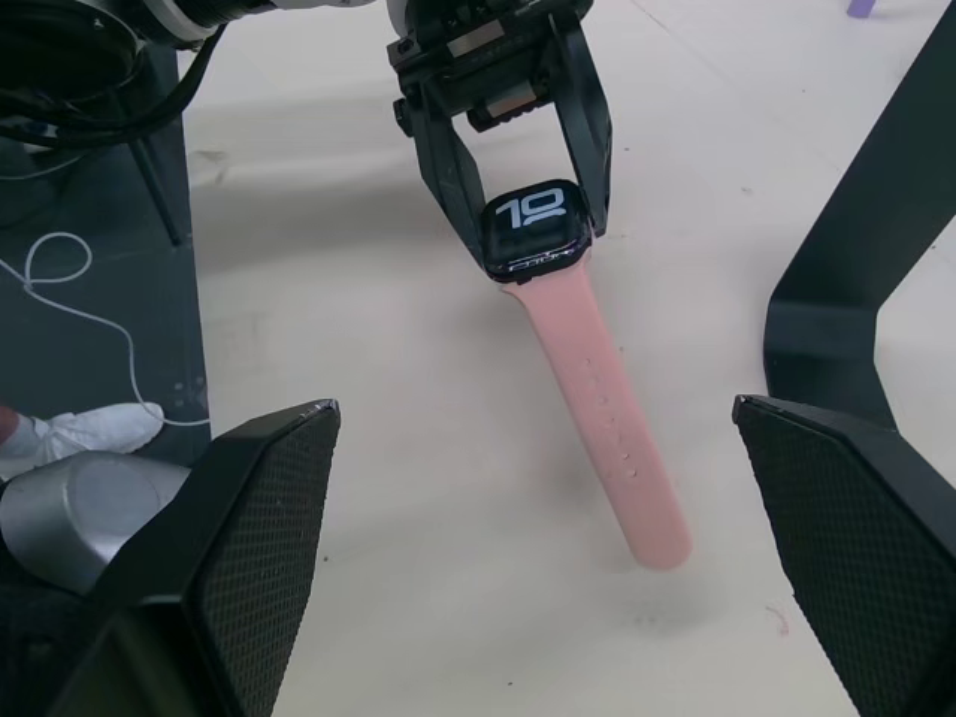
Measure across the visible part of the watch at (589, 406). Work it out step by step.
True size: about 12.3 cm
Endpoints: (521, 191), (638, 560)
Apparent size = sqrt((638 - 521)^2 + (560 - 191)^2) = 387 px
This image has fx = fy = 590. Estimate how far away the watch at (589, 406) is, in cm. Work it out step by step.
Distance from the camera = focal length * true size / apparent size = 590 * 12.3 / 387 = 18.8 cm
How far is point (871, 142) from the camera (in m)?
0.20
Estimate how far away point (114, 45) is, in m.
0.26
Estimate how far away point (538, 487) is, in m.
0.23
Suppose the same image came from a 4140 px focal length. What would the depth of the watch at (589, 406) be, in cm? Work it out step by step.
Distance from the camera = focal length * true size / apparent size = 4140 * 12.3 / 387 = 131.6 cm
